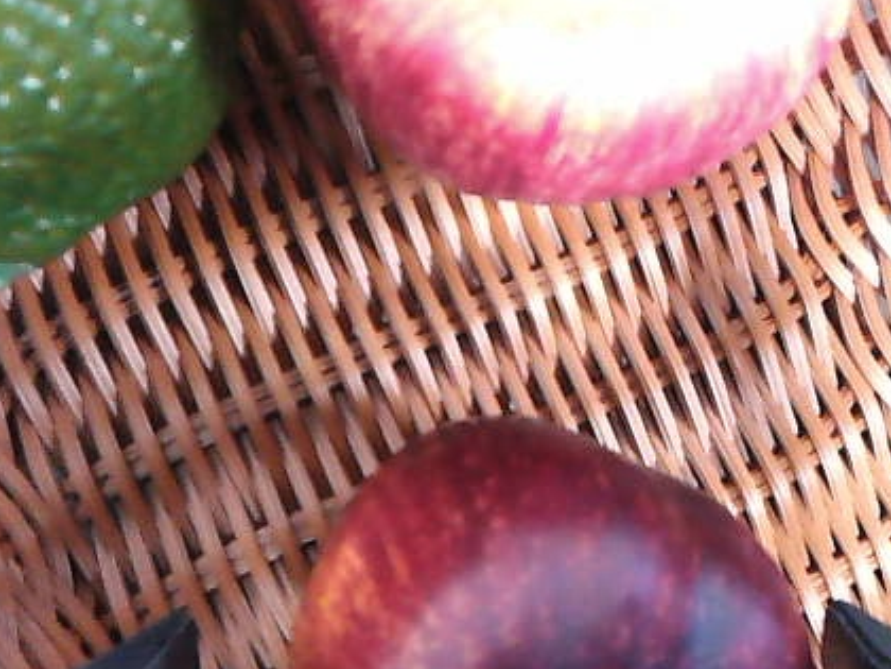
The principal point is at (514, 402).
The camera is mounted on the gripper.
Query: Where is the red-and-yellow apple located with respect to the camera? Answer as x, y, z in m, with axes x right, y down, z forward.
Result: (0.007, -0.037, 0.095)
